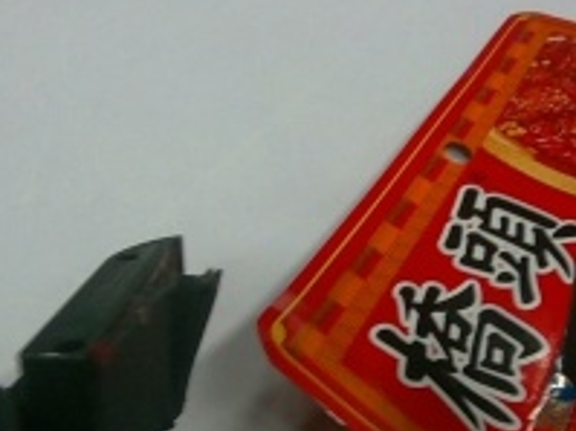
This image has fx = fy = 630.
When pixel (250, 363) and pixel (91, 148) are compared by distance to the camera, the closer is pixel (250, 363).
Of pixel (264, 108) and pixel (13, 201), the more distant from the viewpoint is pixel (264, 108).
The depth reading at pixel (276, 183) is 16.4 cm.
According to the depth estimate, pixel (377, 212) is 15.0 cm from the camera.
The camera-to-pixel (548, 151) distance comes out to 16.8 cm.
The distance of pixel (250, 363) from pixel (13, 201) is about 7.1 cm.
